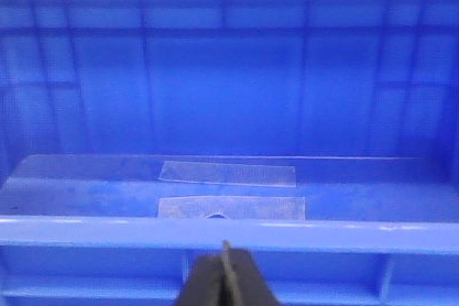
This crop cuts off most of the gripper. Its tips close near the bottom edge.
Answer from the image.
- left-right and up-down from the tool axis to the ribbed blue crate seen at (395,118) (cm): right: 16, down: 8
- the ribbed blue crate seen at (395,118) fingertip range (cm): 42
